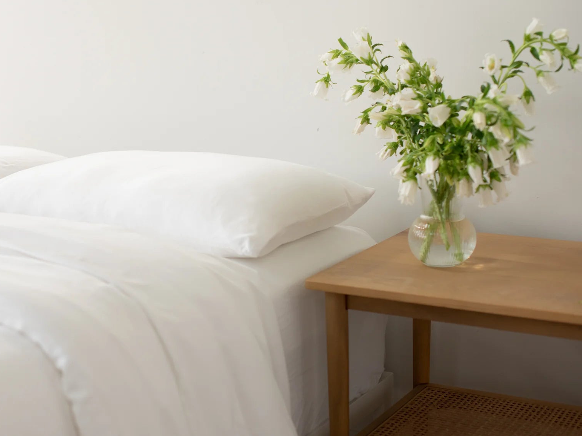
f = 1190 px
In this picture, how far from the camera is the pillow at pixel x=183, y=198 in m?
2.03
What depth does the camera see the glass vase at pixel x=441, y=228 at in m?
1.96
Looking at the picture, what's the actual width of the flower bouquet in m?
0.36
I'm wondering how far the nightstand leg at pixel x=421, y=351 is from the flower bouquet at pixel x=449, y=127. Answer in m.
0.60
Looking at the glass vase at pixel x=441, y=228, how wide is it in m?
0.11
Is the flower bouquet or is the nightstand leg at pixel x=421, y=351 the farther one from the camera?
nightstand leg
